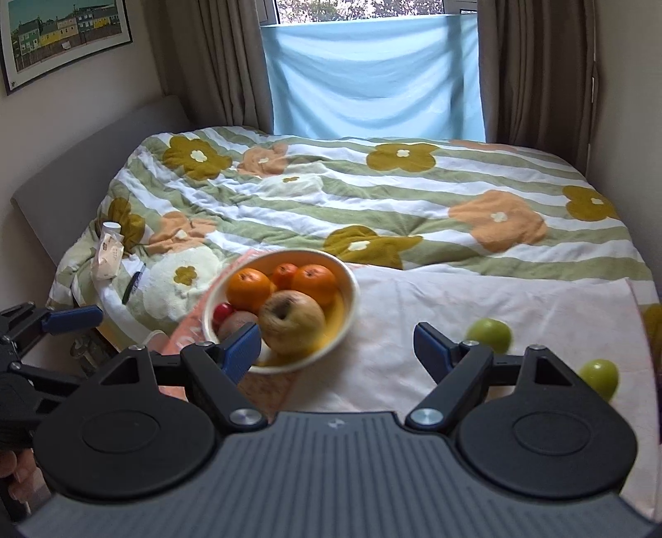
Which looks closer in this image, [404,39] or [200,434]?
[200,434]

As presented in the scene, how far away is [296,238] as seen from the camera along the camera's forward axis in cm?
85.3

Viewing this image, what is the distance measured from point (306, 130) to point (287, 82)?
0.978 ft

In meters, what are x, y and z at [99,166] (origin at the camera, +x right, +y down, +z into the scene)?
(-1.016, -0.384, 1.009)

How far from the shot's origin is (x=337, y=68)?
1.365 meters

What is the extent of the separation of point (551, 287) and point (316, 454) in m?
0.440

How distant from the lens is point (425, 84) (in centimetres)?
130.5

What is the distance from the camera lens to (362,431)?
0.054 metres

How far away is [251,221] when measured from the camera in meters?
0.953

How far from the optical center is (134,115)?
1166mm

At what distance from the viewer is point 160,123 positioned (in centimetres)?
131.7

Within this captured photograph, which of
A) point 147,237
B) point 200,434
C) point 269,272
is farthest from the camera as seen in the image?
point 147,237

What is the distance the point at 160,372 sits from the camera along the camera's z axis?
7.8 cm

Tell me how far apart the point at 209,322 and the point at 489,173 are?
97.9 centimetres

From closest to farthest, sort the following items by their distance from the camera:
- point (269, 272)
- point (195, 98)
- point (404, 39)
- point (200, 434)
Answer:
point (200, 434) → point (269, 272) → point (404, 39) → point (195, 98)

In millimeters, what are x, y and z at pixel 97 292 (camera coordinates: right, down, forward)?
(-778, 121, 785)

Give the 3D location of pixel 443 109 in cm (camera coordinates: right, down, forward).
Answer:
(54.9, -73.8, 136.2)

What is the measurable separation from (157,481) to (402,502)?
40mm

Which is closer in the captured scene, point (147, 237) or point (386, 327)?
point (386, 327)

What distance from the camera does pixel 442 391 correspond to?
0.219ft

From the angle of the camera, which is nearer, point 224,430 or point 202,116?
point 224,430

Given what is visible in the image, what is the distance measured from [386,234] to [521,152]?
2.566ft

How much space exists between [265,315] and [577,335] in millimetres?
382
